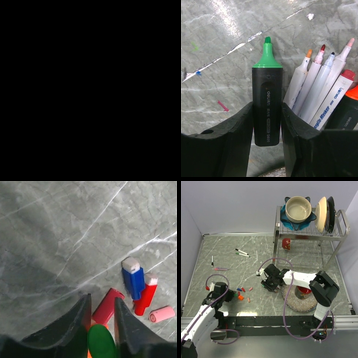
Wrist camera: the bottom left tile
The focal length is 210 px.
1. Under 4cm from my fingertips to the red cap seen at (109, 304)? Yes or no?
yes
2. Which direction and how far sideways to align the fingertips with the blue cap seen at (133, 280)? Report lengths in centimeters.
right: 2.2cm
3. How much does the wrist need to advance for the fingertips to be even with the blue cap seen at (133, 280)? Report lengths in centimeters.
roughly 2.2cm
